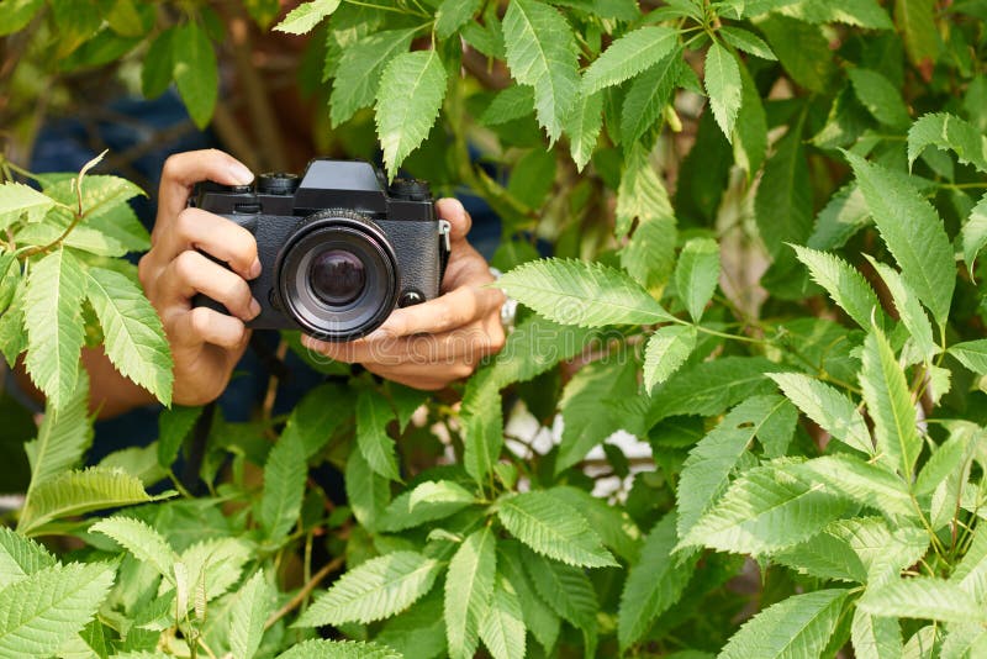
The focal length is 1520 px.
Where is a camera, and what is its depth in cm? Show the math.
Position in the image: (334, 244)
Edges: (189, 205), (446, 259)
Span in the image = √((446 − 189)² + (259 − 205)²) = 263 px
Real span ≈ 13.4 cm
Depth = focal length × real span ÷ span in the image = 1520 × 13.4 ÷ 263 = 77.4 cm
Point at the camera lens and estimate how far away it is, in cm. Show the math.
Position in the image: (337, 275)
Edges: (332, 210), (342, 339)
Span in the image = √((342 − 332)² + (339 − 210)²) = 129 px
Real span ≈ 6.5 cm
Depth = focal length × real span ÷ span in the image = 1520 × 6.5 ÷ 129 = 76.6 cm
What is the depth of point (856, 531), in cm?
62.1
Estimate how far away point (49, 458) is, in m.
0.76
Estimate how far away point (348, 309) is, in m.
0.77
